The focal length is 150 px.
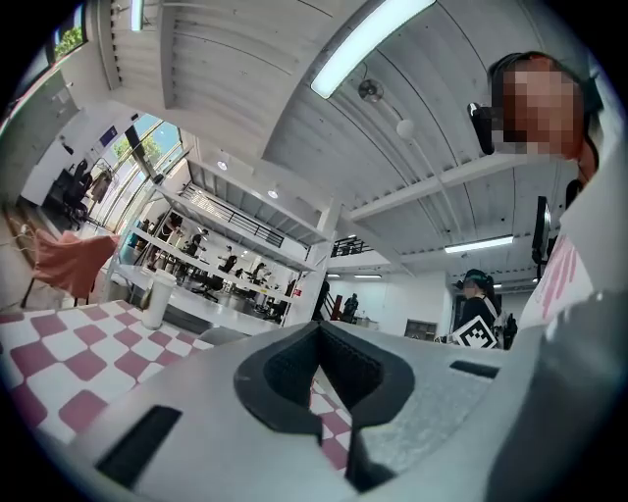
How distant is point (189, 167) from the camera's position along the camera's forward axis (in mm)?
1215

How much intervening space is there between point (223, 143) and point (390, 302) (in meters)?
5.83

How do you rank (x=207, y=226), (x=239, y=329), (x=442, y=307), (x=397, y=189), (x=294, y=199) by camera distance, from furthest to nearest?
(x=294, y=199) > (x=442, y=307) > (x=397, y=189) > (x=207, y=226) > (x=239, y=329)

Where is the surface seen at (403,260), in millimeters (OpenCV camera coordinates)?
(2362, 308, 3610)

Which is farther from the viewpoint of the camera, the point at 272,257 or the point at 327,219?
the point at 327,219

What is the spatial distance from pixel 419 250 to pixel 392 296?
202.6 cm

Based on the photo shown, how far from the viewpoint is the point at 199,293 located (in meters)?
2.55

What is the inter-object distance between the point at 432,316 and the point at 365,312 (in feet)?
7.37

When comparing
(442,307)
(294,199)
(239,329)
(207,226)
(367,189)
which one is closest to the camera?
(239,329)

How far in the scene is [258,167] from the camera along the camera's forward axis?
2.06 m

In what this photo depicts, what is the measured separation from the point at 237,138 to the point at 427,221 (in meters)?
3.47

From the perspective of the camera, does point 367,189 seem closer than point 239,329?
No

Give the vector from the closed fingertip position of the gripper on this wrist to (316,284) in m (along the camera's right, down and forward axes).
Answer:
(0.008, 0.424, 1.812)

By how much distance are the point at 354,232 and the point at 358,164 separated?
1493 mm

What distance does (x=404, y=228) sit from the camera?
2.75 meters

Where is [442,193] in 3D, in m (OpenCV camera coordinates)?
(1.854, -0.810, 1.703)

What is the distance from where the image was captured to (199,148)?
4.90 m

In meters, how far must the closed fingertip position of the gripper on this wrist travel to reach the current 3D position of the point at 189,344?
0.57

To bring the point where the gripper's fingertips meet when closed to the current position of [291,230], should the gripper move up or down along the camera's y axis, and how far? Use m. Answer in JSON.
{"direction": "up", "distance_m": 0.302}

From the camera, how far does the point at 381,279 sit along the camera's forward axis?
200.48 inches

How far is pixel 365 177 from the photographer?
6.700 feet

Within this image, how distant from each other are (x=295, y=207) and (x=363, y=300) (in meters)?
5.42

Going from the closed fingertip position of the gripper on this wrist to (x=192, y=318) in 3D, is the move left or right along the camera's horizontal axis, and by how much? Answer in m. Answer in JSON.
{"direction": "left", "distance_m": 1.031}

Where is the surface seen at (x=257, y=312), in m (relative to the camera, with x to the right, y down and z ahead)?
(-1.627, 1.797, 3.841)

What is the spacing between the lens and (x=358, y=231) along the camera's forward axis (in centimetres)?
302.8

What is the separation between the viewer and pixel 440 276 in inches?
141.77
